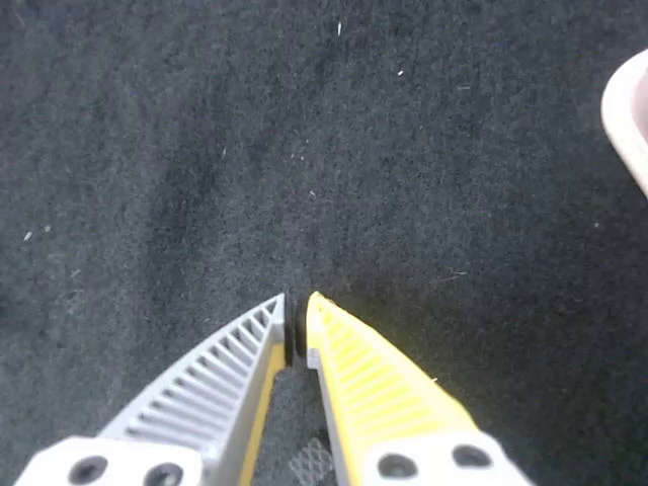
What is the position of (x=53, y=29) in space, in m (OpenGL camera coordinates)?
(-0.109, 0.086, -0.185)

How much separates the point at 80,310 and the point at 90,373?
0.076 feet

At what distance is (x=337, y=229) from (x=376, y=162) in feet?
0.090

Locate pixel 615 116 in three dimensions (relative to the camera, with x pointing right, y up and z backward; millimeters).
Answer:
(94, 41, -148)

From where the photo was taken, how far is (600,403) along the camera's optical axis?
0.468ft

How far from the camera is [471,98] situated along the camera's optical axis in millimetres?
161

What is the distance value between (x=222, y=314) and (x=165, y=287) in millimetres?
24

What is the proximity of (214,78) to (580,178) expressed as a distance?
5.34 inches

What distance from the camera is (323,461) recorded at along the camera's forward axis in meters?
0.152

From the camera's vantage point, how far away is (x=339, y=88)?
168 mm

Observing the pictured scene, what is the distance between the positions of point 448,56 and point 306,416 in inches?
5.33

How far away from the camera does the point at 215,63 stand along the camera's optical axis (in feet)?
0.575

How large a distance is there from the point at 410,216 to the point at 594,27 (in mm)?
93

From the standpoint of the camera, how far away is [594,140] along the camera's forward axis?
0.508ft

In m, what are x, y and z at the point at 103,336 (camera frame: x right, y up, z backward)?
(-0.080, -0.034, -0.168)

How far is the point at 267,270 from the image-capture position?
0.539ft

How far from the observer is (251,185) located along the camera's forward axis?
16.9cm

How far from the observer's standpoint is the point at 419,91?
0.164m
